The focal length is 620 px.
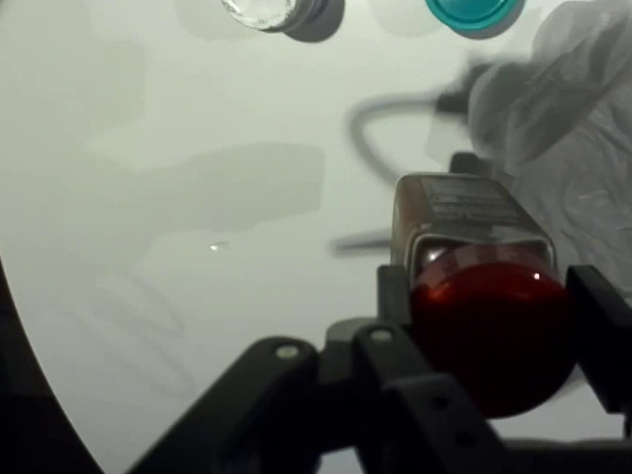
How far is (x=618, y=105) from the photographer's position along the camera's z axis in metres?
0.357

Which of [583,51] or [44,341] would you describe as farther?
[44,341]

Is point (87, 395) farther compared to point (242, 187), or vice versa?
point (87, 395)

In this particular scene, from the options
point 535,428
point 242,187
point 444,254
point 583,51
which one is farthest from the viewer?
point 535,428

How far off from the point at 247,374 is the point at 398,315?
0.038 meters

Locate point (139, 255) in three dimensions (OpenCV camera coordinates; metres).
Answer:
(-0.130, 0.013, 0.476)

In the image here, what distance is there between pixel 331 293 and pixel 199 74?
0.584 ft

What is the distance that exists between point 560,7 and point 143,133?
28.3 centimetres

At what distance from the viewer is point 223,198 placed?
0.444 meters

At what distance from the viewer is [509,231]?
0.172m

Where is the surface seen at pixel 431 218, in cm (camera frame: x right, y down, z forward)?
(3.5, -0.6, 18.4)

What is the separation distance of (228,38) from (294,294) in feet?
0.610

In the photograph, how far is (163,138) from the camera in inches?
17.14

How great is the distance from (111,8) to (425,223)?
1.025 ft

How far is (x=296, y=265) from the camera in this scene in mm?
455

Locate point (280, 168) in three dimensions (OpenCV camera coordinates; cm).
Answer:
(-2.3, -4.7, 42.7)

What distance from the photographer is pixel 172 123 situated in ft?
1.409

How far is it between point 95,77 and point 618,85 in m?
0.328

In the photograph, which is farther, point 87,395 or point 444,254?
point 87,395

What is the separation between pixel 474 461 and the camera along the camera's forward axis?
82 mm

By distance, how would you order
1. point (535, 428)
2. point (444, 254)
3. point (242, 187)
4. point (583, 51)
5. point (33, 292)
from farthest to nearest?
point (33, 292)
point (535, 428)
point (242, 187)
point (583, 51)
point (444, 254)

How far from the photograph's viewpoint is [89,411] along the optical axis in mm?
547

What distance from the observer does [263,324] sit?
1.574 feet
